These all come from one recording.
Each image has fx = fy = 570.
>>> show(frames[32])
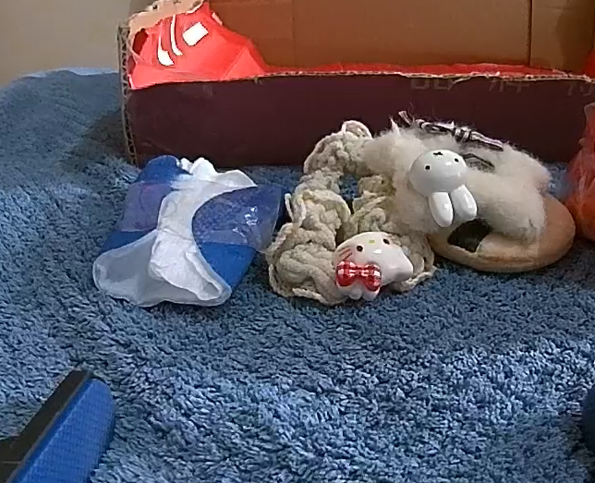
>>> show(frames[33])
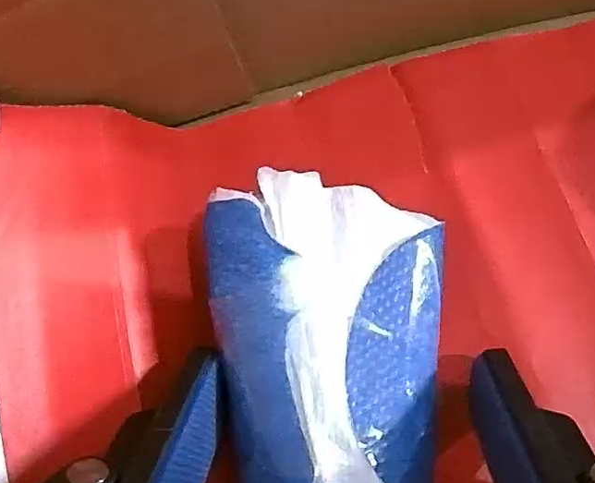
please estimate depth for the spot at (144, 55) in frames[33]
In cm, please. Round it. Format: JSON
{"value_cm": 13}
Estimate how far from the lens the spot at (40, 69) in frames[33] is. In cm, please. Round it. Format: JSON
{"value_cm": 12}
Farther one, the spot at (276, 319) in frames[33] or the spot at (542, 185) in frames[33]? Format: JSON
{"value": "spot at (542, 185) in frames[33]"}
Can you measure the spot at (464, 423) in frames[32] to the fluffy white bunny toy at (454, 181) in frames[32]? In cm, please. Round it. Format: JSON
{"value_cm": 7}
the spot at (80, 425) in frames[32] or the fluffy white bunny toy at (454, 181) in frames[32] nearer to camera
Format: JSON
{"value": "spot at (80, 425) in frames[32]"}
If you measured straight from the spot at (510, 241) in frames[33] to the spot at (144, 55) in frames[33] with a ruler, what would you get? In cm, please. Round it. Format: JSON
{"value_cm": 10}
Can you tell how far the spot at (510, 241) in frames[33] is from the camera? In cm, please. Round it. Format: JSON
{"value_cm": 13}
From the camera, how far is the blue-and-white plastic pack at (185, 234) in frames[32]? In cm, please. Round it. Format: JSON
{"value_cm": 16}
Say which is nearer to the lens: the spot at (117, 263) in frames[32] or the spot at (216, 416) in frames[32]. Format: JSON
{"value": "spot at (216, 416) in frames[32]"}
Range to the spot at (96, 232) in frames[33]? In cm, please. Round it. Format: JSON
{"value_cm": 13}
